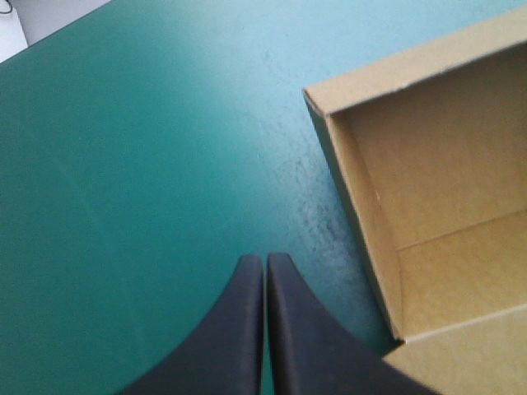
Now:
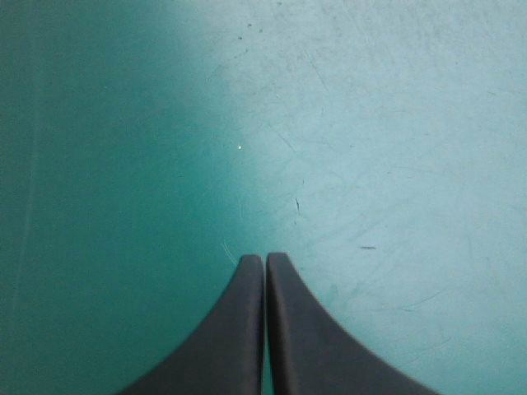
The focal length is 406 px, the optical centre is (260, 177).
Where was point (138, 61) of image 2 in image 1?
hidden
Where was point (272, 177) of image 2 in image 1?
out of view
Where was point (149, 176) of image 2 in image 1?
out of view
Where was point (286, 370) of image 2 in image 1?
on the gripper
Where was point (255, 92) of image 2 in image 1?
hidden
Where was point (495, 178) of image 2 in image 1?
out of view
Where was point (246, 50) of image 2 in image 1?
hidden
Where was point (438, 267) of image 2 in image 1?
out of view
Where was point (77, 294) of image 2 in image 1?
out of view
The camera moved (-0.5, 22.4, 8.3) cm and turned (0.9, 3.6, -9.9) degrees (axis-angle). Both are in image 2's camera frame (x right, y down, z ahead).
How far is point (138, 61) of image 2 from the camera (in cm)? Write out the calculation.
In image 1: hidden, so can't triangulate
Depth by eye ≈ 31.5 cm
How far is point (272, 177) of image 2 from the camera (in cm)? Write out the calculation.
In image 1: out of view, so can't triangulate
Depth by eye ≈ 27.3 cm
